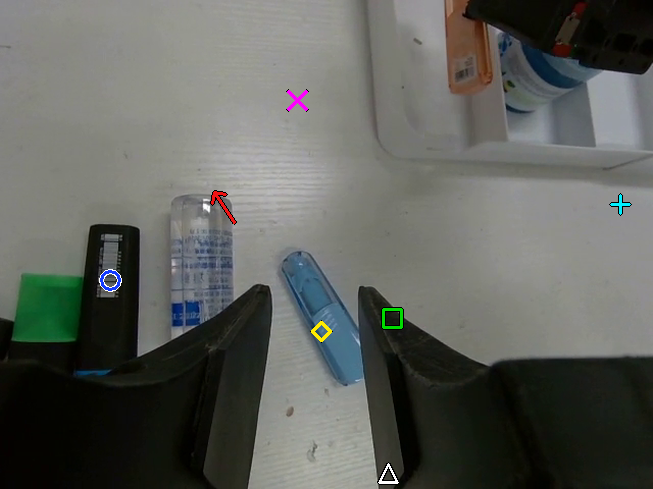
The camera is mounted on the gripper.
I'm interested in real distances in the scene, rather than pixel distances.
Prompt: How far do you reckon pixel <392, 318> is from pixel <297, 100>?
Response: approx 8 inches

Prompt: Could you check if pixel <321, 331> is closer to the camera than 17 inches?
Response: Yep

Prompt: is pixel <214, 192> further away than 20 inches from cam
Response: Nope

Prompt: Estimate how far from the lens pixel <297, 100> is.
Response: 10 inches or so.

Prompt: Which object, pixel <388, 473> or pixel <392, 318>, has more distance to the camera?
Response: Pixel <392, 318>.

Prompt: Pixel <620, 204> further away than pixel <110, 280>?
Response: Yep

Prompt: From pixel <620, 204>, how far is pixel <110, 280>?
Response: Straight line: 15 inches.

